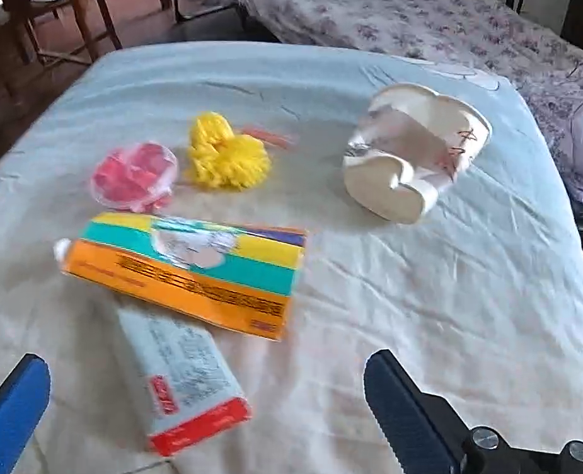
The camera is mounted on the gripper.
Tell me the distance from the viewpoint to the point at [447, 225]. I need it in cm. Roughly is fine. 23 centimeters
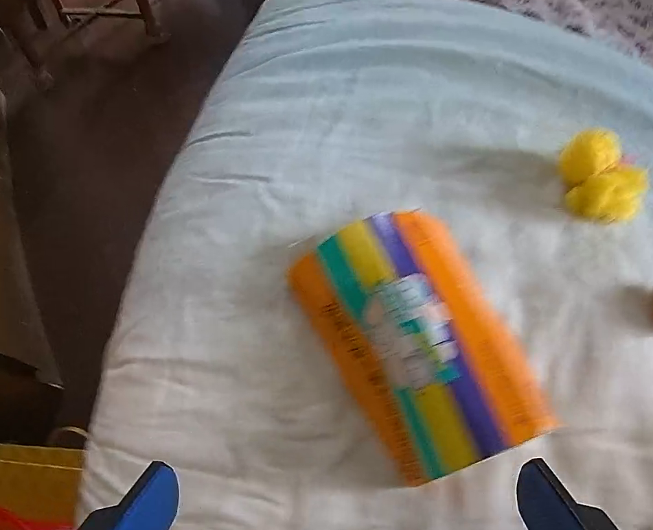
Tell me the distance from the viewpoint to the point at [544, 134]. I need it in cm. Roughly is fine. 23 centimeters
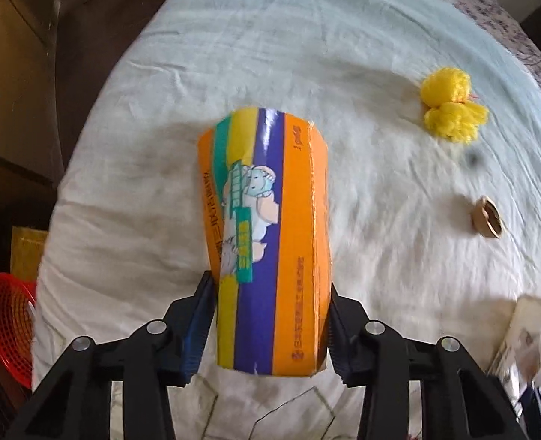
Tell me the distance from the viewpoint to the point at [285, 76]. I need it in cm. Roughly is fine. 14 centimeters
